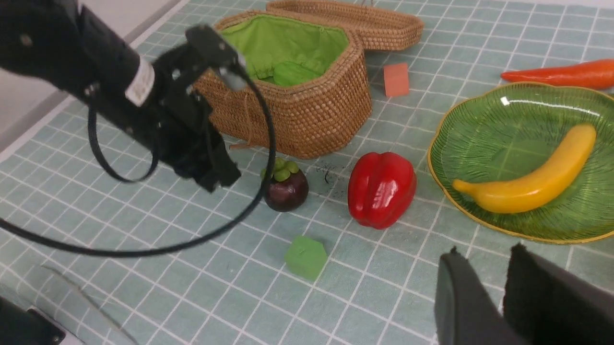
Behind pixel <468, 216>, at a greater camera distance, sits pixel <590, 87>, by 0.11m.
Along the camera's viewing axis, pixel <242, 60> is 0.42m out.
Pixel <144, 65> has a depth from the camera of 0.35m.
